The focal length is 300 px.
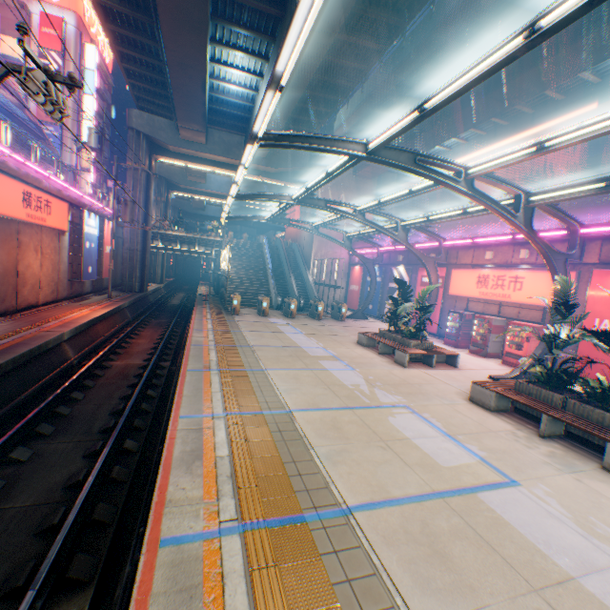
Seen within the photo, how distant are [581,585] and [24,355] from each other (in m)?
13.0

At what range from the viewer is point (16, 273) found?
13273mm

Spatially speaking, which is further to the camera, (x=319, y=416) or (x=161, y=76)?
(x=161, y=76)

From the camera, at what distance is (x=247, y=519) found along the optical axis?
3.86m

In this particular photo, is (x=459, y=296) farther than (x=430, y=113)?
Yes

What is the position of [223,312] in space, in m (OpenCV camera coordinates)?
(-5.74, 0.50, 21.47)

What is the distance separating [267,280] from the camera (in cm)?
2944

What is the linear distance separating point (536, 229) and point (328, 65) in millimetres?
14718

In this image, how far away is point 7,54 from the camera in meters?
37.4

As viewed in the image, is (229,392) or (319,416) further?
(229,392)

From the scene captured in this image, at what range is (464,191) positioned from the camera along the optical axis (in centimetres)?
988

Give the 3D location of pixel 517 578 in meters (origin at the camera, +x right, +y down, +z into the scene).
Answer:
(2.39, 3.08, 3.44)

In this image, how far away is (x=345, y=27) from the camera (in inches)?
597

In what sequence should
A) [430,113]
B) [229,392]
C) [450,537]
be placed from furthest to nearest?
1. [229,392]
2. [430,113]
3. [450,537]

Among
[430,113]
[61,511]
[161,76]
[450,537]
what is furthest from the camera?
[161,76]

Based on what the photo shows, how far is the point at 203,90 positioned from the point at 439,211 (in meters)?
40.9

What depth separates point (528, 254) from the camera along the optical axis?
1459 centimetres

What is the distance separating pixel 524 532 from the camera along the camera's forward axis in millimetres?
4129

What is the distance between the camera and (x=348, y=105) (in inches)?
1003

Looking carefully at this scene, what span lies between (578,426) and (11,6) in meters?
66.1

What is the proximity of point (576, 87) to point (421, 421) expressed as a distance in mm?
22257

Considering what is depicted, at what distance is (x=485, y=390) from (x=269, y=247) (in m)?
29.1

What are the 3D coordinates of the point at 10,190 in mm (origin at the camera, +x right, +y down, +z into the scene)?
(-11772, -4583, 12172)
